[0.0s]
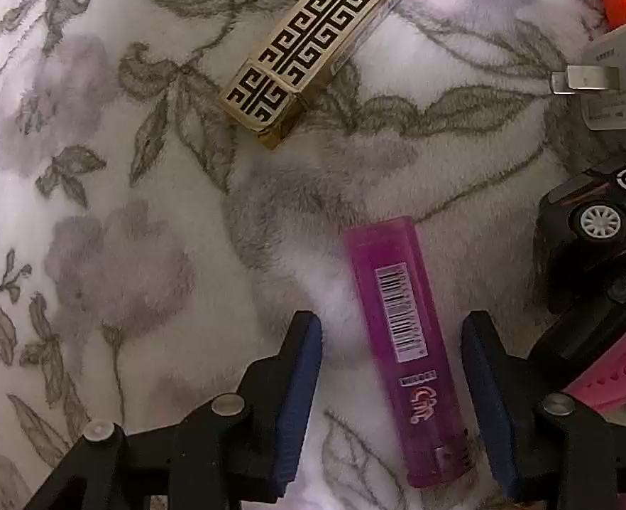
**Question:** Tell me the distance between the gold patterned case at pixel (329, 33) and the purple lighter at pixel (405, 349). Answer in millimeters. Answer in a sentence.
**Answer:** The segment joining the gold patterned case at pixel (329, 33) and the purple lighter at pixel (405, 349) has a length of 90 millimetres.

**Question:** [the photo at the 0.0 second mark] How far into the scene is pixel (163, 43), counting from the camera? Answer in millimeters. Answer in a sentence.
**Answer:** The estimated depth of pixel (163, 43) from the camera is 138 millimetres.

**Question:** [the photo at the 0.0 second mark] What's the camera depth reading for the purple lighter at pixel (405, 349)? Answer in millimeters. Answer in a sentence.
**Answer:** Seen from the camera, the purple lighter at pixel (405, 349) lies at a depth of 115 millimetres.

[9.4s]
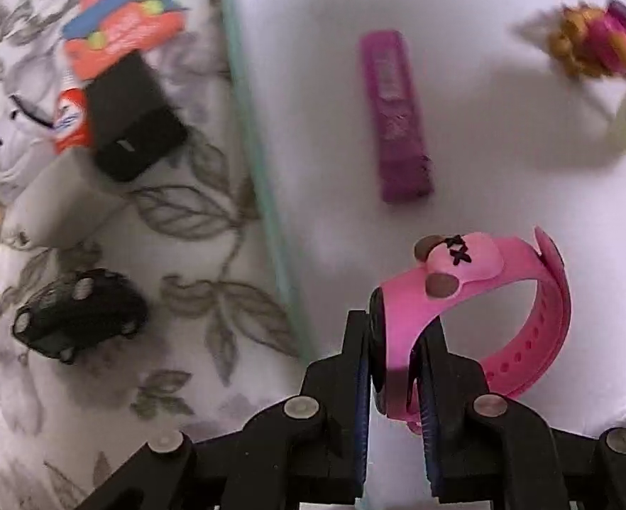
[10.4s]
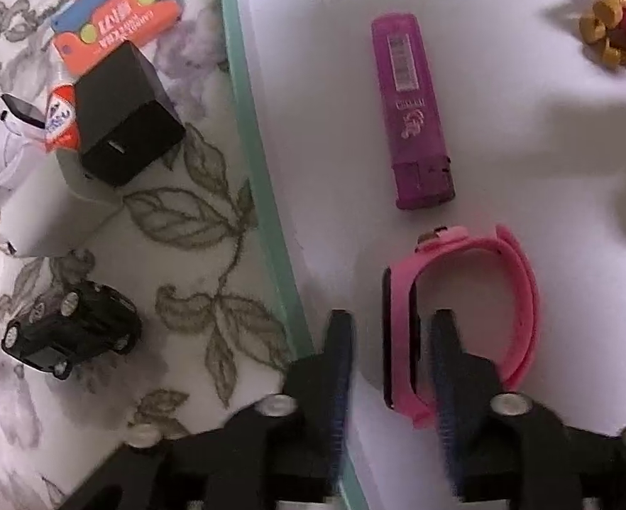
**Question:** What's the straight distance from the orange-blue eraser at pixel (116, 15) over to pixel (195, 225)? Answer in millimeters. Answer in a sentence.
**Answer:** The orange-blue eraser at pixel (116, 15) and pixel (195, 225) are 117 millimetres apart.

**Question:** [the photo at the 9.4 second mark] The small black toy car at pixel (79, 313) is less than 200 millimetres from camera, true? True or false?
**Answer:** True.

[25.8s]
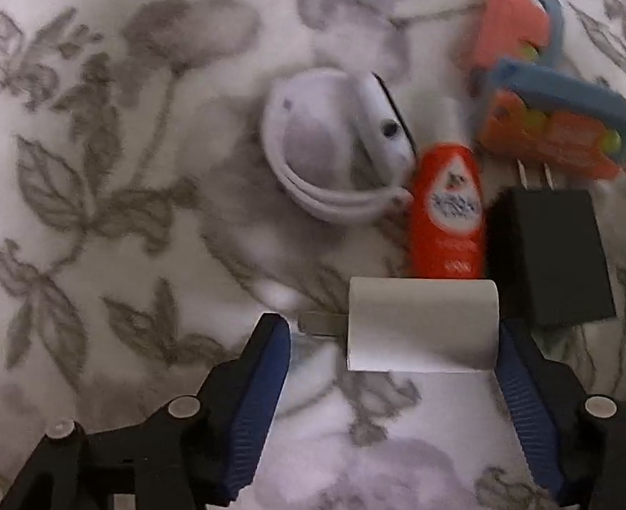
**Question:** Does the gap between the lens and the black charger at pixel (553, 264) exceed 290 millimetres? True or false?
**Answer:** False.

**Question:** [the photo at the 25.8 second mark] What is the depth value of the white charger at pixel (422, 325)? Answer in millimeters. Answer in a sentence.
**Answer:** In camera coordinates, the white charger at pixel (422, 325) has a depth of 113 millimetres.

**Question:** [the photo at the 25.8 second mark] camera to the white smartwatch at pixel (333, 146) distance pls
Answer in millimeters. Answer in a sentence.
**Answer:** In camera coordinates, the white smartwatch at pixel (333, 146) has a depth of 166 millimetres.

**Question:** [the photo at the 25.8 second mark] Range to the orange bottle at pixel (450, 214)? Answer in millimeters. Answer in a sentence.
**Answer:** From where the picture was taken, the orange bottle at pixel (450, 214) is about 143 millimetres away.

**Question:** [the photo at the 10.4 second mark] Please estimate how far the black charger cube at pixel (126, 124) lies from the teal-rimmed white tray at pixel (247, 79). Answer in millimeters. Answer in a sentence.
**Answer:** The actual distance between the black charger cube at pixel (126, 124) and the teal-rimmed white tray at pixel (247, 79) is close to 54 millimetres.

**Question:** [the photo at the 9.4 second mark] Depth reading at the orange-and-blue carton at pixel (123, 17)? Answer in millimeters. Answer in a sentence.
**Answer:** The orange-and-blue carton at pixel (123, 17) sits 195 millimetres from the camera.

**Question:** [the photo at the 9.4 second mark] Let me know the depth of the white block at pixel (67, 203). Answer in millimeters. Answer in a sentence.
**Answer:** Looking through the camera, the white block at pixel (67, 203) is about 166 millimetres away.

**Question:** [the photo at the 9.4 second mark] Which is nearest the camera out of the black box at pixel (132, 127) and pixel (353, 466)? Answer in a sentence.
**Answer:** Weighing the black box at pixel (132, 127) against pixel (353, 466) for camera distance, the nearer is pixel (353, 466).

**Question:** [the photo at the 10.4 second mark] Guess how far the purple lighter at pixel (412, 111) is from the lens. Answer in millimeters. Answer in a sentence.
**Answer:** The purple lighter at pixel (412, 111) is at a depth of 145 millimetres.

